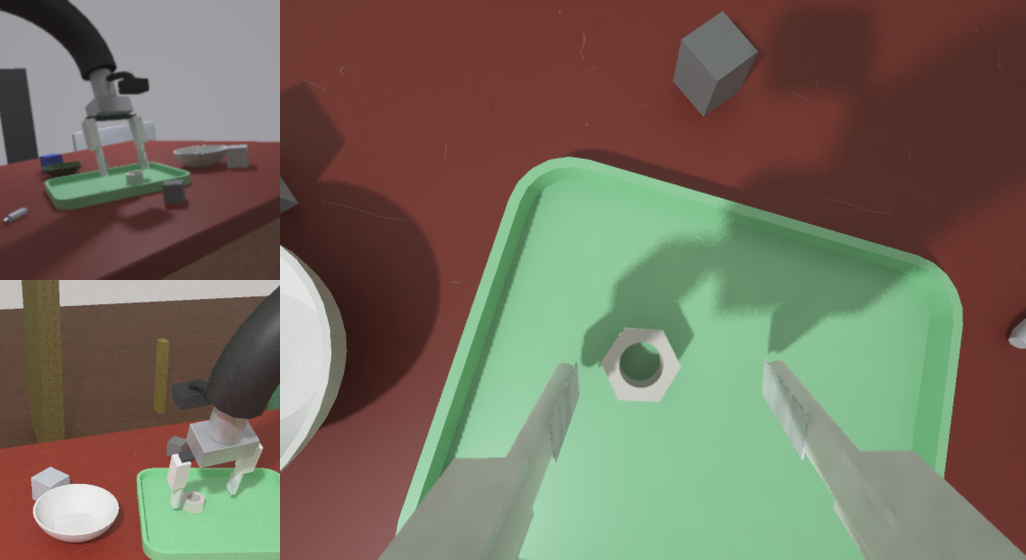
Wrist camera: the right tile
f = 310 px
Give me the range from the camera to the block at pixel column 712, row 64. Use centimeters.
approximately 15.6 centimeters
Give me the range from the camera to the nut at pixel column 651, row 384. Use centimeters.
approximately 14.5 centimeters
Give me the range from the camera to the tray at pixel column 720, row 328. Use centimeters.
approximately 16.6 centimeters
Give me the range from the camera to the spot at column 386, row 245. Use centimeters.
approximately 16.0 centimeters
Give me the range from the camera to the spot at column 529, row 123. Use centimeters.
approximately 17.4 centimeters
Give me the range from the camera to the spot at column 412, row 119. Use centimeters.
approximately 16.9 centimeters
